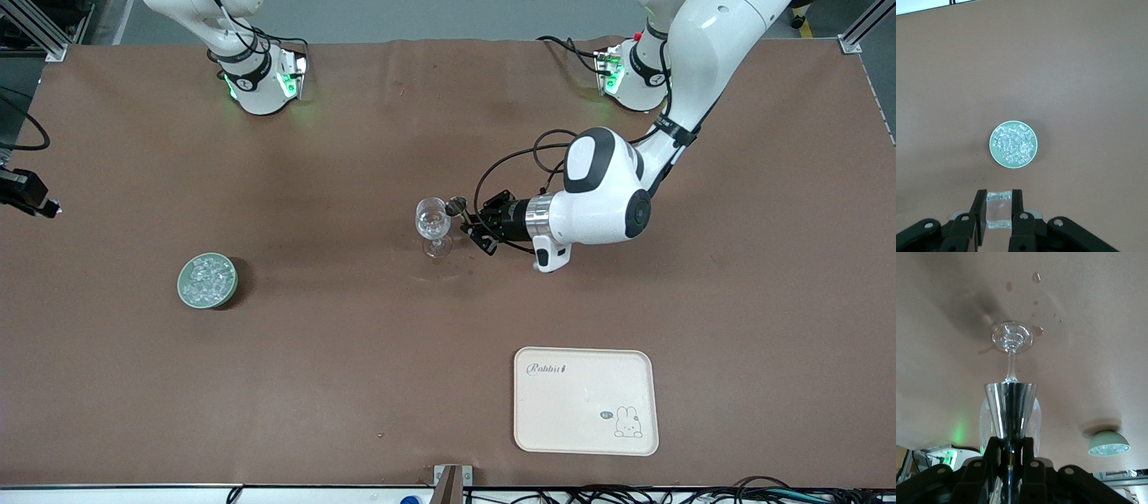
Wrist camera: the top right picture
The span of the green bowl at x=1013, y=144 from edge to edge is 13.4 cm.
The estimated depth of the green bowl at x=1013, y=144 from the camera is 58.3 cm.
